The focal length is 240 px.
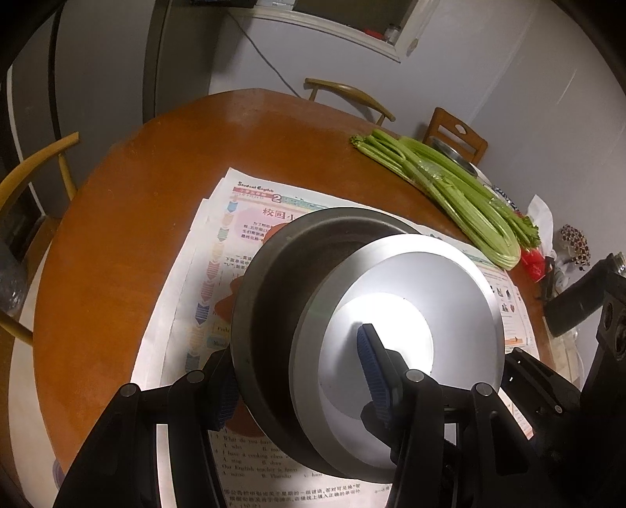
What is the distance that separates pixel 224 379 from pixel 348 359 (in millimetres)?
67

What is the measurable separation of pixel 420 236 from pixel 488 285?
0.049 m

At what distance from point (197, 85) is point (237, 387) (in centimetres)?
123.0

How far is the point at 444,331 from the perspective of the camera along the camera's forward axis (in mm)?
123

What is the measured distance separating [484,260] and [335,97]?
1.137m

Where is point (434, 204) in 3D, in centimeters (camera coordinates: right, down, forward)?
(23.6, -11.9, 40.1)

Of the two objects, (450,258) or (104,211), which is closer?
(450,258)

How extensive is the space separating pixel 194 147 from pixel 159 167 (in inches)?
2.49

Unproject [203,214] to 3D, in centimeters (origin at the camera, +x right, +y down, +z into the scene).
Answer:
(-10.2, -5.2, 21.6)

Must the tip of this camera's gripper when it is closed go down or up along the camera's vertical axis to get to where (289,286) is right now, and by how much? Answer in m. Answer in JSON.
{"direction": "up", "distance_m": 0.026}

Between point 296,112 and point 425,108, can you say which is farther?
point 425,108

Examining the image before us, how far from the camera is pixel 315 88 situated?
0.998m

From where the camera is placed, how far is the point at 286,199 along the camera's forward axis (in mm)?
265

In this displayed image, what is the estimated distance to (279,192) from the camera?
26.9 centimetres

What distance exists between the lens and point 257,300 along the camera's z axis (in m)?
0.100

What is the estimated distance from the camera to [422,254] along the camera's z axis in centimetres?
10.0

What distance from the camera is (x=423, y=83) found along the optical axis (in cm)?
92.7

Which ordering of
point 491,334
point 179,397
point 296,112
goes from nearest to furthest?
point 179,397
point 491,334
point 296,112

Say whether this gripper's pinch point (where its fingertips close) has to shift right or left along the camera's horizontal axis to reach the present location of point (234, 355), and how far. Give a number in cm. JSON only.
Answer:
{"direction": "left", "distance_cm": 3.0}

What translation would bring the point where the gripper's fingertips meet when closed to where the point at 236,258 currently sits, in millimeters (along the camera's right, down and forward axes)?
(-61, -42, 70)

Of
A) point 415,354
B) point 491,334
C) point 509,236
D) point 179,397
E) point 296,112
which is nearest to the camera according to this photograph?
point 179,397

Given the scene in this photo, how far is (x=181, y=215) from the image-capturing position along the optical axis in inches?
8.15

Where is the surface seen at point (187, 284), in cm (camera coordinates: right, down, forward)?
(-9.5, 1.3, 17.2)

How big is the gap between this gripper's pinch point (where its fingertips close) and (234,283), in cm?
8.4

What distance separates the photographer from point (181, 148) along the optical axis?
26.5cm

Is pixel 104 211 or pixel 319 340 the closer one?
pixel 319 340

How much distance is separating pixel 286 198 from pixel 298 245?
169 mm
